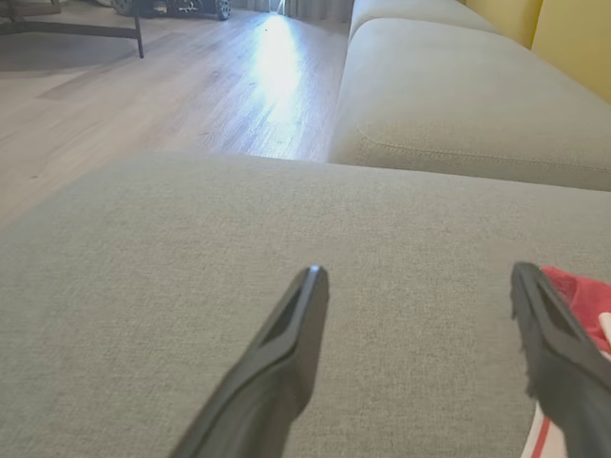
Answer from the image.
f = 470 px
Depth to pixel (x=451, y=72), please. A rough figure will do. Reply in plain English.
In this image, the depth of pixel (x=451, y=72) is roughly 89 cm.

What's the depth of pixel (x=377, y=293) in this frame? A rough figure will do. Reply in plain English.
Measured from the camera, pixel (x=377, y=293) is 29 cm away.

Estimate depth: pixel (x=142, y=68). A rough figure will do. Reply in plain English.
By my estimate, pixel (x=142, y=68) is 211 cm from the camera.

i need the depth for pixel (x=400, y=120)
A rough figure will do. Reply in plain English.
Seen from the camera, pixel (x=400, y=120) lies at a depth of 68 cm.

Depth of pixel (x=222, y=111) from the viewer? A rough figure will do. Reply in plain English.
From where the picture was taken, pixel (x=222, y=111) is about 172 cm away.

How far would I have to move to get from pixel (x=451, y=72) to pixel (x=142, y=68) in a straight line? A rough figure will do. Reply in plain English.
Pixel (x=142, y=68) lies at a distance from pixel (x=451, y=72) of about 158 cm.

